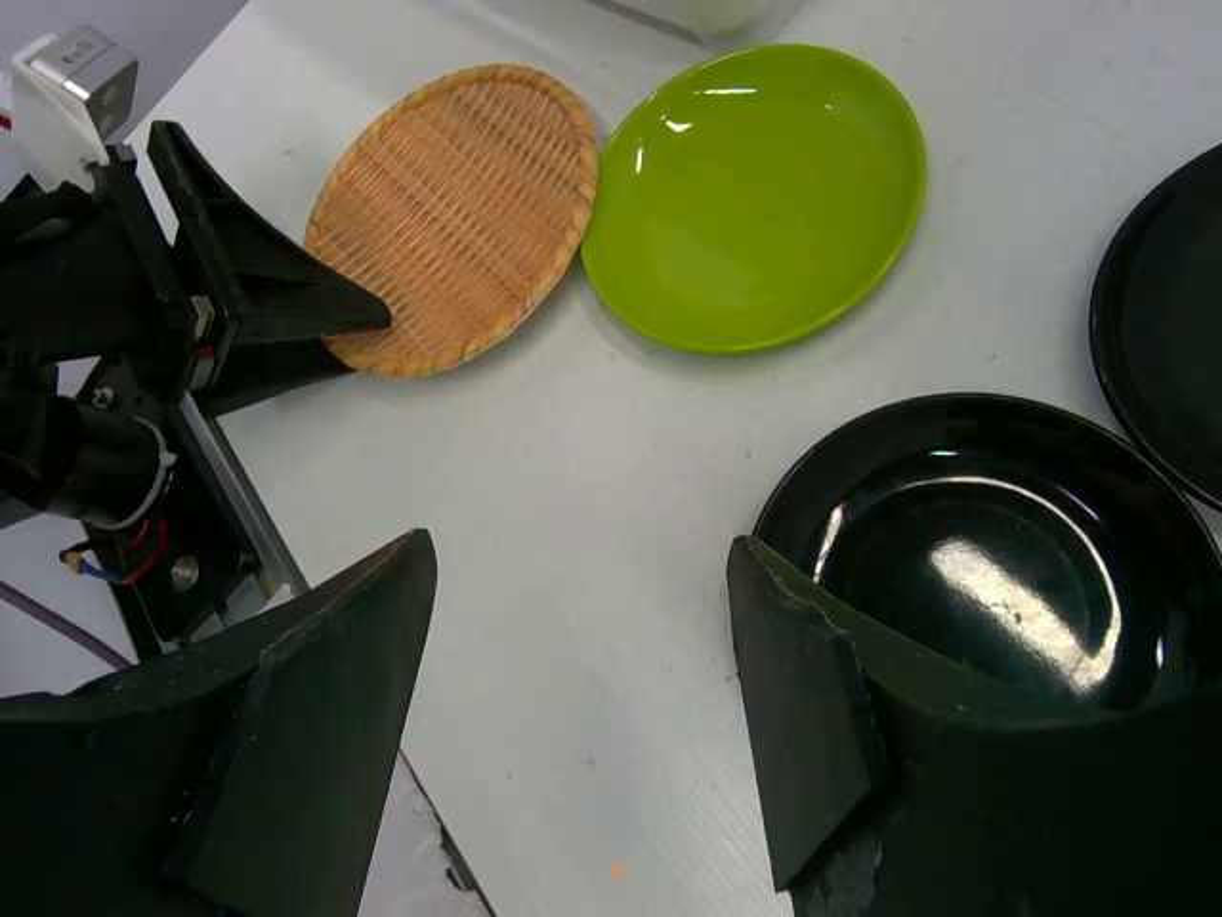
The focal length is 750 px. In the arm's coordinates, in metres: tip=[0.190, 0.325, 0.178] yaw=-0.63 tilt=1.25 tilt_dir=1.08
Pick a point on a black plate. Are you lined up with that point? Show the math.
Black plate: at (995, 526)
Where the gripper would land if it went straight down: (750, 638)
Offset right in the image ≈ 0.091 m
Offset up in the image ≈ 0.034 m
Image right, in the arm's axes = (cos(yaw), sin(yaw)) = (cos(-0.63), sin(-0.63)) = (0.808, -0.589)
Image up, in the arm's axes = (-sin(yaw), cos(yaw)) = (0.589, 0.808)
Move = offset right · image right + offset up · image up = 0.091 · (0.808, -0.589) + 0.034 · (0.589, 0.808) = (0.094, -0.026) m
Target = tip + move = (0.190, 0.325) + (0.094, -0.026) = (0.284, 0.299) m
Length of the move = √(0.094² + (-0.026)²) = 0.098 m
Lined up (within 0.02 m)? 0.098 ≥ 0.02, so no
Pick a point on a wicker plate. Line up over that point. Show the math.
Wicker plate: at (451, 211)
Where the gripper would land if it went straight down: (750, 638)
Offset right in the image ≈ -0.141 m
Offset up in the image ≈ 0.224 m
Image right, in the arm's axes = (cos(yaw), sin(yaw)) = (cos(-0.63), sin(-0.63)) = (0.808, -0.589)
Image up, in the arm's axes = (-sin(yaw), cos(yaw)) = (0.589, 0.808)
Move = offset right · image right + offset up · image up = -0.141 · (0.808, -0.589) + 0.224 · (0.589, 0.808) = (0.018, 0.264) m
Target = tip + move = (0.190, 0.325) + (0.018, 0.264) = (0.208, 0.589) m
Length of the move = √(0.018² + 0.264²) = 0.265 m
Lined up already (within 0.02 m)? 0.265 ≥ 0.02, so no
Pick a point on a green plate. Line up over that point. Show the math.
Green plate: at (760, 186)
Where the gripper would land if it went straight down: (750, 638)
Offset right in the image ≈ 0.019 m
Offset up in the image ≈ 0.196 m
Image right, in the arm's axes = (cos(yaw), sin(yaw)) = (cos(-0.63), sin(-0.63)) = (0.808, -0.589)
Image up, in the arm's axes = (-sin(yaw), cos(yaw)) = (0.589, 0.808)
Move = offset right · image right + offset up · image up = 0.019 · (0.808, -0.589) + 0.196 · (0.589, 0.808) = (0.131, 0.147) m
Target = tip + move = (0.190, 0.325) + (0.131, 0.147) = (0.321, 0.472) m
Length of the move = √(0.131² + 0.147²) = 0.197 m
Lined up already (within 0.02 m)? 0.197 ≥ 0.02, so no
